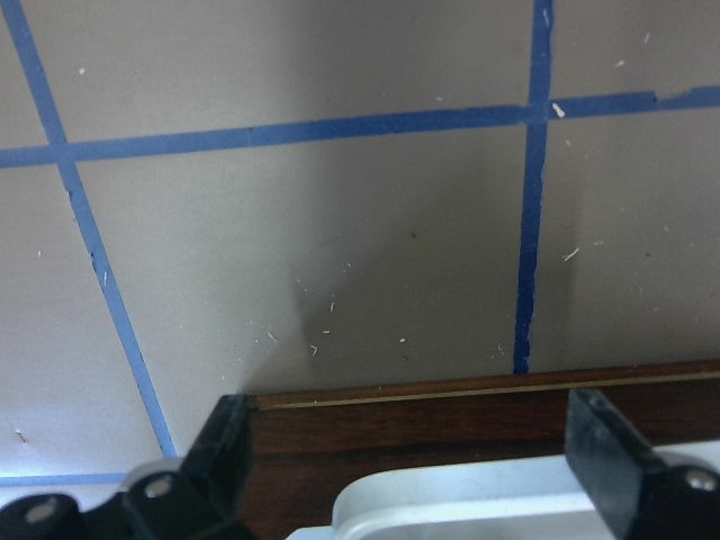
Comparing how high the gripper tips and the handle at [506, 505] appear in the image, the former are higher.
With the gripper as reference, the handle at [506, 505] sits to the right.
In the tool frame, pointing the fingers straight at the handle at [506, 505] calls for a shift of 0.043 m right and 0.067 m down.
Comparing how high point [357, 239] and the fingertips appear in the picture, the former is higher.
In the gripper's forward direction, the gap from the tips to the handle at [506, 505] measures 0.042 m.
